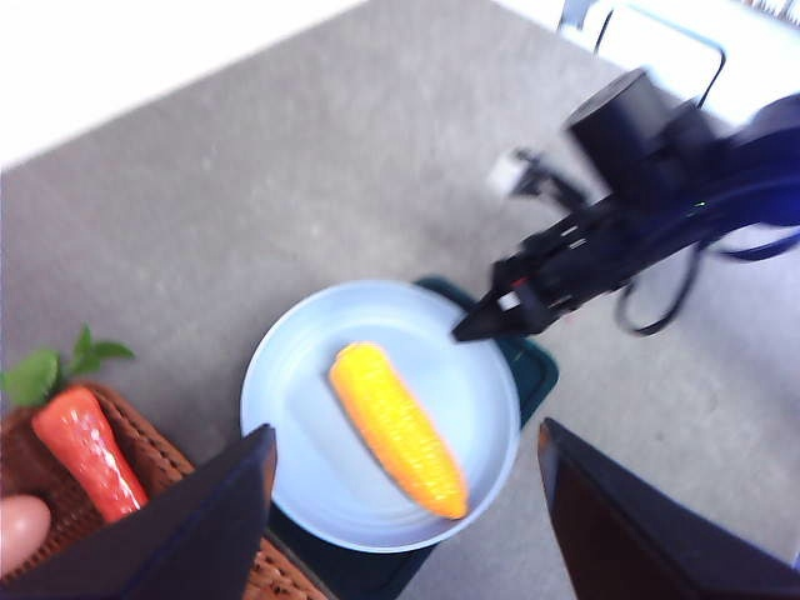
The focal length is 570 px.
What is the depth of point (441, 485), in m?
0.403
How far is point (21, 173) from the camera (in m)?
0.595
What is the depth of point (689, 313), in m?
0.588
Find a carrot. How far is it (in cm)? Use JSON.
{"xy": [89, 450], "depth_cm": 36.5}
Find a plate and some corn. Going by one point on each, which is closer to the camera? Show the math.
Plate: at (301, 413), depth ≈ 46.1 cm
Corn: at (396, 429), depth ≈ 41.8 cm
Depths: 41.8 < 46.1
Closer: corn
